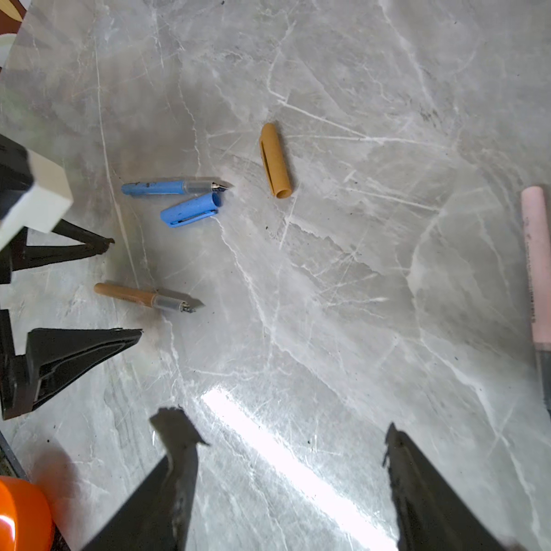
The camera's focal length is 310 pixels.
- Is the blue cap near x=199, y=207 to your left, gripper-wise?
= yes
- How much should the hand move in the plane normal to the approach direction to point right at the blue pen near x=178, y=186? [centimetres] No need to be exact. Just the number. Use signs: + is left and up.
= +9, +3
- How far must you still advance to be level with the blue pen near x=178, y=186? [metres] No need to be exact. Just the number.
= 0.22
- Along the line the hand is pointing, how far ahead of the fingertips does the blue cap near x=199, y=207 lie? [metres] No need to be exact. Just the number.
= 0.19
